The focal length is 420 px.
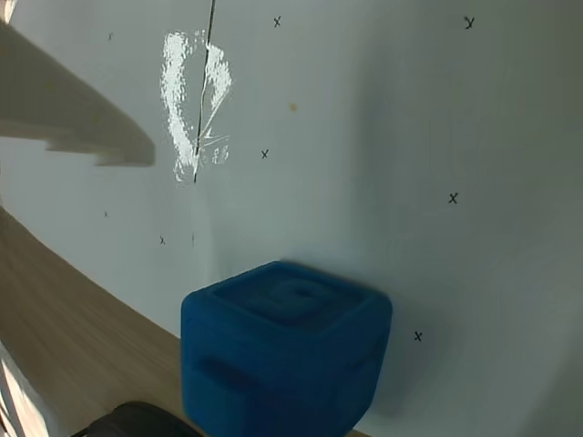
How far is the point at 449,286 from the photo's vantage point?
143 mm

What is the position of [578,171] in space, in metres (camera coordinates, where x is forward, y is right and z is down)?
(0.111, 0.101, -0.012)

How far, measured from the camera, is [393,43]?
0.468ft

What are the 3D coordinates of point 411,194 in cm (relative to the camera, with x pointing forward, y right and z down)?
(14.7, 4.7, -0.5)

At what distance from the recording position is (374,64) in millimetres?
148

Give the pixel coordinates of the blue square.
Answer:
(282, 350)

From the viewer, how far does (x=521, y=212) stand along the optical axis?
0.125 m

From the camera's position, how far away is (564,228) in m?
0.117

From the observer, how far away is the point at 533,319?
0.411ft

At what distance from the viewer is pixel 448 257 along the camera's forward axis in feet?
0.465

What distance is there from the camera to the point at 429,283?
0.147 metres
